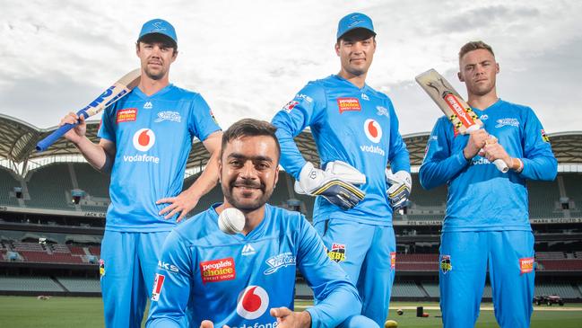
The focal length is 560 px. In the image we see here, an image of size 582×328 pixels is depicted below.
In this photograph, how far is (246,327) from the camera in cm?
280

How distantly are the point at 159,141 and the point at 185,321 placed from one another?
5.72 ft

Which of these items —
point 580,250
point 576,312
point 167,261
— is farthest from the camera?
point 580,250

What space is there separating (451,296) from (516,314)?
499 mm

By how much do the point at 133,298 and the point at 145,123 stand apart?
126cm

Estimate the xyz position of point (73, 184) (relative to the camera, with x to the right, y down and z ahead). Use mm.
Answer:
(-17408, 1648, 44875)

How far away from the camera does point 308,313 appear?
262 centimetres

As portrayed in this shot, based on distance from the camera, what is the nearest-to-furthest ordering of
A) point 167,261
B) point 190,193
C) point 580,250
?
point 167,261 → point 190,193 → point 580,250

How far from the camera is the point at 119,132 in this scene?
4195 mm

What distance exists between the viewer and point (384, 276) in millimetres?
4004

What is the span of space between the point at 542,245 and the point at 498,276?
4281cm

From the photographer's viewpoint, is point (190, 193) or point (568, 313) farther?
point (568, 313)

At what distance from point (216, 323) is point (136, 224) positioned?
1.32m

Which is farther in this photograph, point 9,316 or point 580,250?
point 580,250

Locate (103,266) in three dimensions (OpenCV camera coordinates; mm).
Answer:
(-1299, 709, 3895)

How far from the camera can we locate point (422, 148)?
37406mm

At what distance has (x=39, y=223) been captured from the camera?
44.7 meters

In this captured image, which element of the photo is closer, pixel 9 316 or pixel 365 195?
pixel 365 195

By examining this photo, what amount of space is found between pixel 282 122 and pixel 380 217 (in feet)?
3.27

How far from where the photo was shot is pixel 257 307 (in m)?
2.83

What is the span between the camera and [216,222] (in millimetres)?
2830

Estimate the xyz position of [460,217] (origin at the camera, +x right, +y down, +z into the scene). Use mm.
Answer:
(1390, 441, 4605)

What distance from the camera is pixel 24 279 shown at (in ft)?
128
